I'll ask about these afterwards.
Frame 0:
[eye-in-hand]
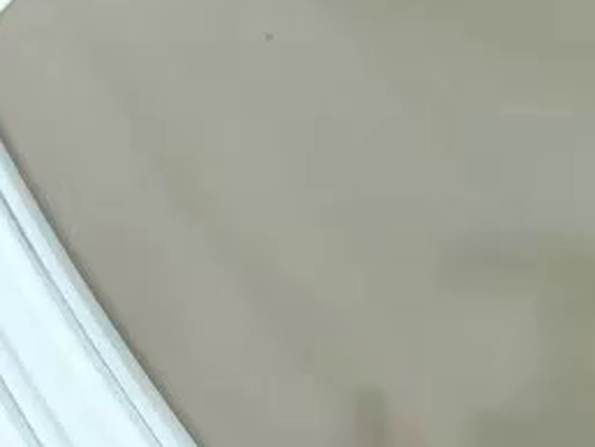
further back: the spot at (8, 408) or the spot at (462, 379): spot at (8, 408)
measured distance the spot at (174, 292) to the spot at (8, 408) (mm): 81
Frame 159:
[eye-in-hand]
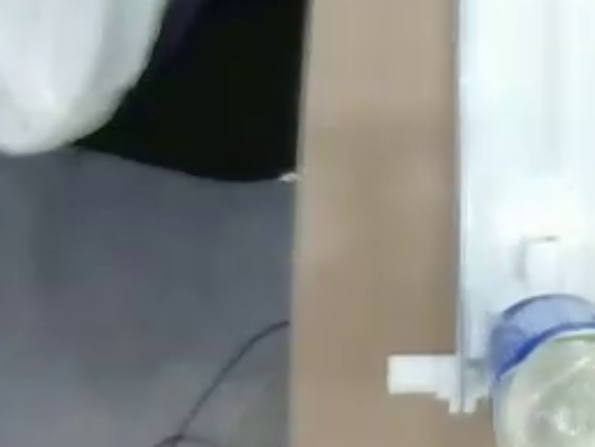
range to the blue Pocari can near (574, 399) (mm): 233
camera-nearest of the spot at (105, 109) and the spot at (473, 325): spot at (473, 325)
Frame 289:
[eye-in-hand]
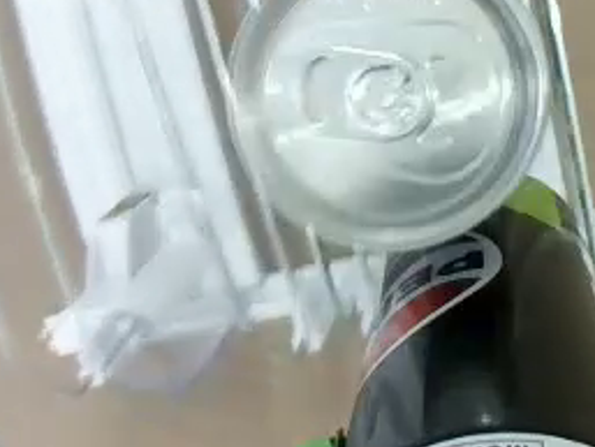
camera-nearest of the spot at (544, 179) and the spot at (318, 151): spot at (318, 151)
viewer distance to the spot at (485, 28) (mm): 139
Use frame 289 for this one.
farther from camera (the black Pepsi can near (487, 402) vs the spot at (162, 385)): spot at (162, 385)
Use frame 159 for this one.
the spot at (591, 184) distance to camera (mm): 363
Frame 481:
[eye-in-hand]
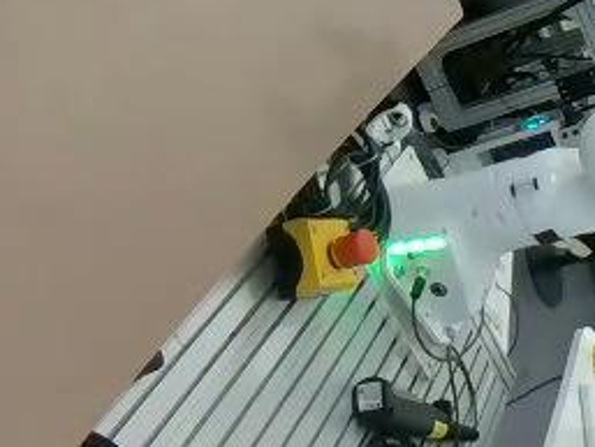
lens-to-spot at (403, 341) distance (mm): 1050
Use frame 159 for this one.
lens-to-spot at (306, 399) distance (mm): 395
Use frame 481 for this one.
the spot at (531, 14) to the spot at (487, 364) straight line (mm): 1859
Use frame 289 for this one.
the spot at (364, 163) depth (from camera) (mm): 149
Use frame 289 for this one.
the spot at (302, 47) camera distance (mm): 145
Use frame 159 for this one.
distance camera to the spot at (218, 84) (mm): 920
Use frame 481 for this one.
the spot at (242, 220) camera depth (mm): 650
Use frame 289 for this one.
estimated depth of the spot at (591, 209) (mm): 285
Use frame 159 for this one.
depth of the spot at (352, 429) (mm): 391
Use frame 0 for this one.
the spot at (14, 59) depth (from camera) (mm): 313
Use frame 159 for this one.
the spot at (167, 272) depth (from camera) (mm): 1385
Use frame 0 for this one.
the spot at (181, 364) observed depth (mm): 272
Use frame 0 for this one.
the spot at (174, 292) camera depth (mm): 276
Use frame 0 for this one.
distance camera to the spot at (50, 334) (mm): 288
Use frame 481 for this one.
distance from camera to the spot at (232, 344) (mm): 809
